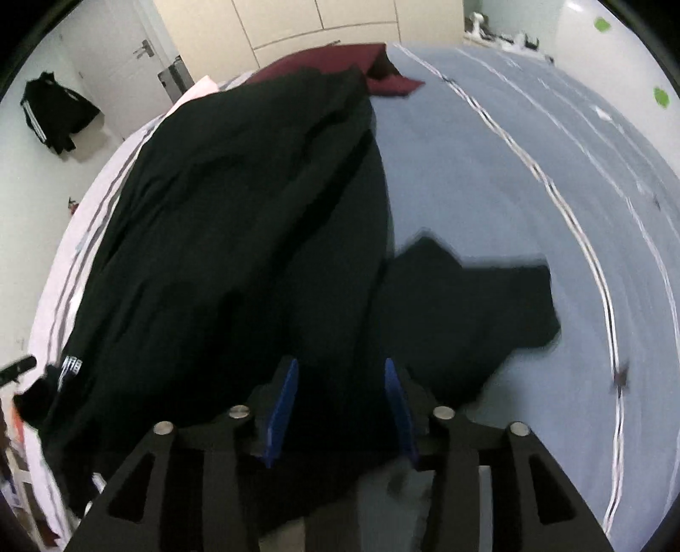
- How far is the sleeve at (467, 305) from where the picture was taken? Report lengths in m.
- 0.167 metres, roughly.
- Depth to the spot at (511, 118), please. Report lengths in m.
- Close to 0.276 metres.
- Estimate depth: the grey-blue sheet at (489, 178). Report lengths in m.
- It's roughly 0.225 metres from the lens.
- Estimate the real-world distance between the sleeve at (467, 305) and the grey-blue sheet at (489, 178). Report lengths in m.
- Roughly 0.160 metres in a straight line.
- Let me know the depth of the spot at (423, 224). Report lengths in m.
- Close to 0.211 metres.
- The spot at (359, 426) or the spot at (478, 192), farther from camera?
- The spot at (478, 192) is the farther one.
